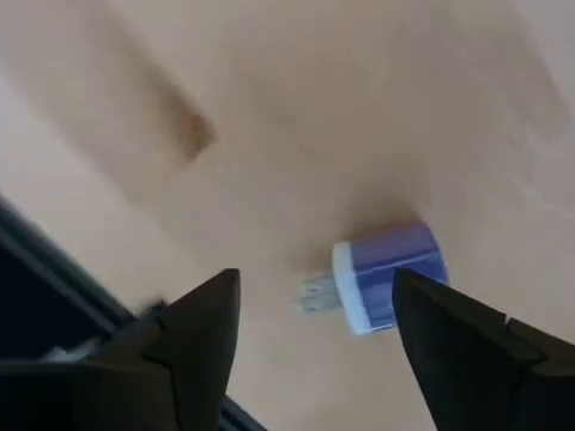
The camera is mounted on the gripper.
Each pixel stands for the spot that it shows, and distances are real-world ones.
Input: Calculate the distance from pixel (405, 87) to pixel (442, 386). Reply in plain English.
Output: 9 cm or so.
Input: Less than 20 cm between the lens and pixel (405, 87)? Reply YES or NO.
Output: YES.
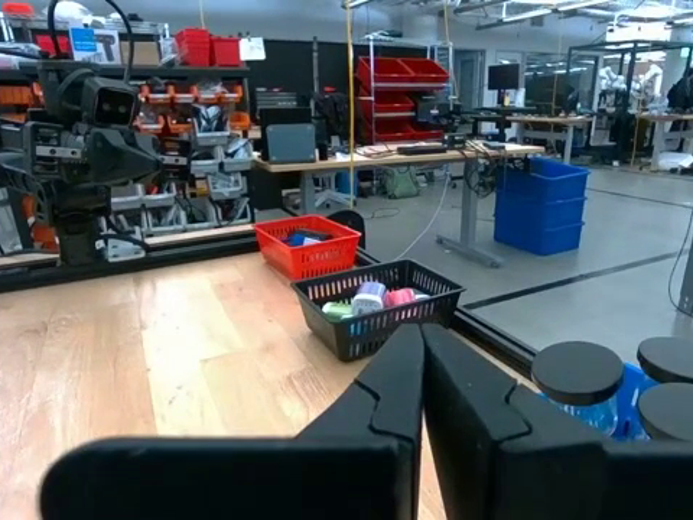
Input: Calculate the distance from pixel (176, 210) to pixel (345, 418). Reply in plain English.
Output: 227 cm or so.
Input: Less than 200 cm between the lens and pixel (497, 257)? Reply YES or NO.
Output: NO.
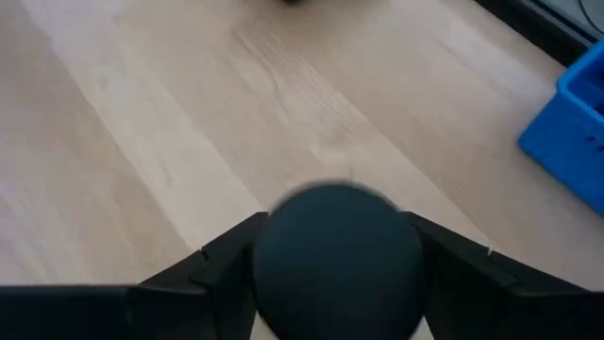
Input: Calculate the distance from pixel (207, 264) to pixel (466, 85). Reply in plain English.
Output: 23 cm or so.
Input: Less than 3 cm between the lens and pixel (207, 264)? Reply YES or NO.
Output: NO.
